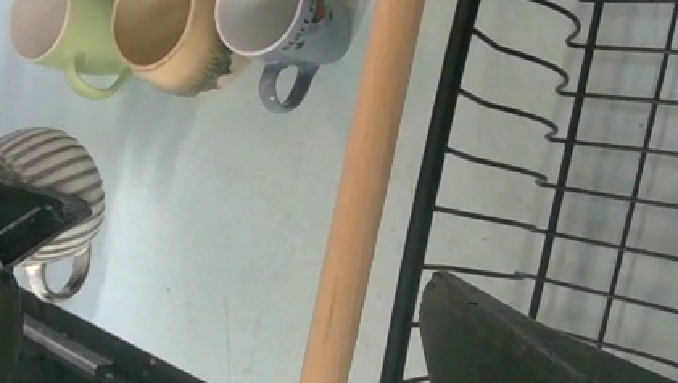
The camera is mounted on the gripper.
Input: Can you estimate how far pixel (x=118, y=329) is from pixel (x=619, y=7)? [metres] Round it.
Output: About 0.45 metres.
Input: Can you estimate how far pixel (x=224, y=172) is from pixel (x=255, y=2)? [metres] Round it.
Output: About 0.15 metres.
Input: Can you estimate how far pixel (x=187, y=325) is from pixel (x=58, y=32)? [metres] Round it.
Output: About 0.26 metres.
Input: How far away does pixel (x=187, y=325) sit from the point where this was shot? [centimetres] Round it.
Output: About 56 centimetres.
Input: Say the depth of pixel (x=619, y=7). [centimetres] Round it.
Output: About 42 centimetres.
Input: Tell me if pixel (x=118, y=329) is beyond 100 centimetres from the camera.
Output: Nope.
